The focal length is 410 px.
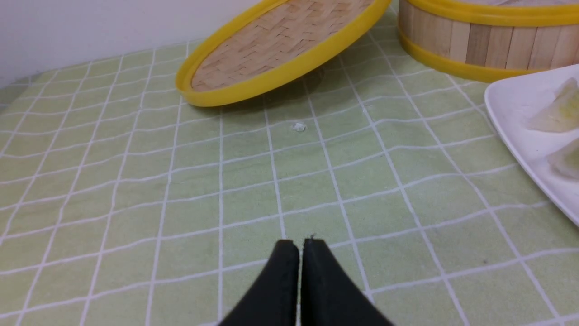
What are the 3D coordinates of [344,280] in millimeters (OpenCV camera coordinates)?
(12, 25, 91)

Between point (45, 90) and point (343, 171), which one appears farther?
point (45, 90)

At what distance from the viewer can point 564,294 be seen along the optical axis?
9.30 inches

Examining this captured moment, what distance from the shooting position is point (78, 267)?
1.024ft

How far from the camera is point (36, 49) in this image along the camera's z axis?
587mm

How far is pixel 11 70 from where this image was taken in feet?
1.970

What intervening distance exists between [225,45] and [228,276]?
36.0cm

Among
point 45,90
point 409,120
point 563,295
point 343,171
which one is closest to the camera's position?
point 563,295

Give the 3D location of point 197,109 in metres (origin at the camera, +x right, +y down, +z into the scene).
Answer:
(-0.103, -0.065, 0.455)

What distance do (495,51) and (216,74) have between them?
300 mm

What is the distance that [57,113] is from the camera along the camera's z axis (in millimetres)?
499

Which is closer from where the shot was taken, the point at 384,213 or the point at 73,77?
the point at 384,213

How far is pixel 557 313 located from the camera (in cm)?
23.0

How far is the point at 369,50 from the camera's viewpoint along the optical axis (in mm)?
485

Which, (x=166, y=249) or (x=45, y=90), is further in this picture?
(x=45, y=90)

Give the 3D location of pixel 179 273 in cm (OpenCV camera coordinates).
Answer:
(-8.0, 7.5, 29.3)

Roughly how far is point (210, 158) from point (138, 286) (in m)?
0.137

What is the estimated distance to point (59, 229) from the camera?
13.61 inches

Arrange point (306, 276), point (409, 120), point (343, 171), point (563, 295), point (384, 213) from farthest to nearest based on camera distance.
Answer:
point (409, 120) > point (343, 171) > point (384, 213) > point (563, 295) > point (306, 276)

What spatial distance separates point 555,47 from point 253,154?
0.938ft

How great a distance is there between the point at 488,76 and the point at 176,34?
424 millimetres

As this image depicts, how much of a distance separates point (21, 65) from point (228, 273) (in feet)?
1.704

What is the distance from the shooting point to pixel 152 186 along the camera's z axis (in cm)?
36.9
